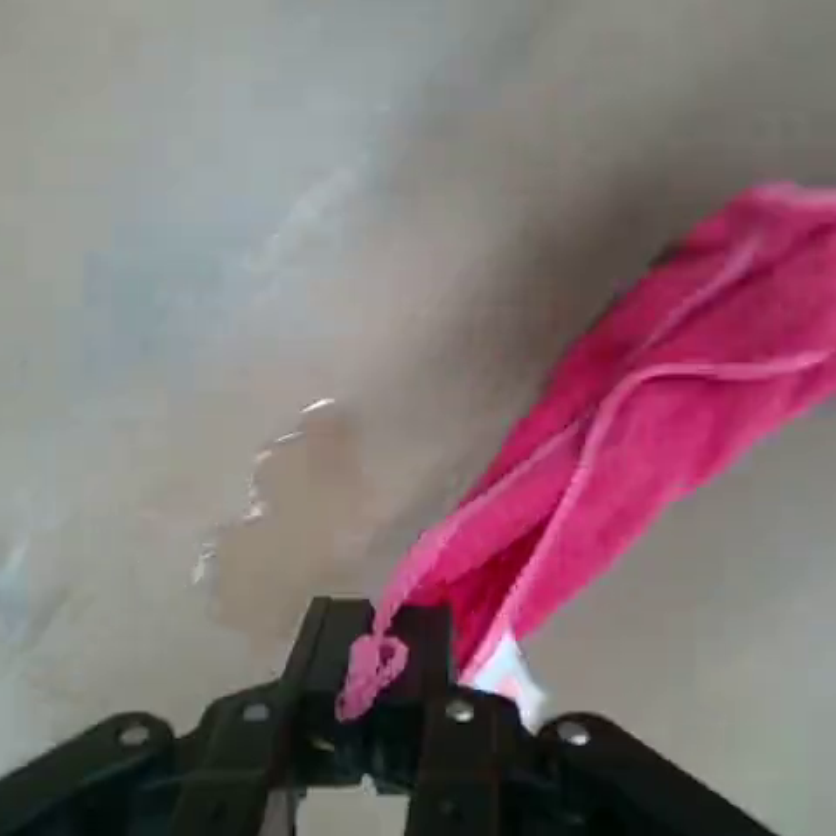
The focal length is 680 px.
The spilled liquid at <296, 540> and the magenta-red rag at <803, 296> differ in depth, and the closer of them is the magenta-red rag.
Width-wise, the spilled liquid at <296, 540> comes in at 6.4 cm.
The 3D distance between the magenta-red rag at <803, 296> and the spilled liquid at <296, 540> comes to 24.3 cm.
